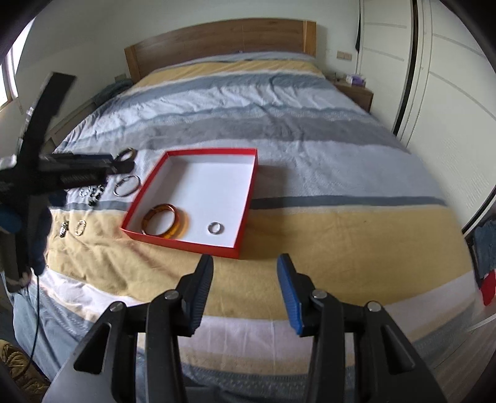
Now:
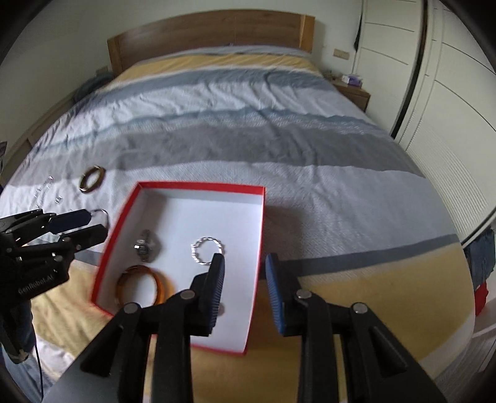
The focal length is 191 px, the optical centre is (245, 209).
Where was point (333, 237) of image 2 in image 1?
[309, 184]
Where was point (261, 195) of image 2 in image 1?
[253, 155]
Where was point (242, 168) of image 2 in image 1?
[243, 142]
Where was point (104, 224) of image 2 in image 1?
[136, 184]
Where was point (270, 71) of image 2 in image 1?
[275, 75]
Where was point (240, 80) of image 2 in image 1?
[248, 83]
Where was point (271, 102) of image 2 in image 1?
[272, 99]
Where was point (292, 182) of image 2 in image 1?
[281, 151]
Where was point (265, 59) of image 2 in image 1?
[271, 64]
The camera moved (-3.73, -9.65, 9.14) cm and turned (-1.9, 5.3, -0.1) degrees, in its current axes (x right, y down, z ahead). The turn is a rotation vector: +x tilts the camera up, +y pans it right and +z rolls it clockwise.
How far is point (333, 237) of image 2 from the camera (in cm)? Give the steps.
Match in image 1: (309, 184)
Lens distortion: too large to triangulate
Depth by eye ≈ 24.9 cm
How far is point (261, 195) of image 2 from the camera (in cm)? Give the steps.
Match in image 1: (253, 155)
Lens distortion: small
With the camera's turn undone = (253, 155) rotated by (1.9, -5.3, 0.1) degrees = (235, 148)
Parallax in y = 148 − 195 = -47 px
Pixels from centre = 148 − 209 = -61 px
Depth = (focal length × move down − pixels from centre × move ahead) ÷ parallax = (191 × (-9.65) − (-61) × 9.14) ÷ (-47) = (-1843.15 − (-557.54)) ÷ (-47) = -1285.61 ÷ (-47) = 27.4 cm
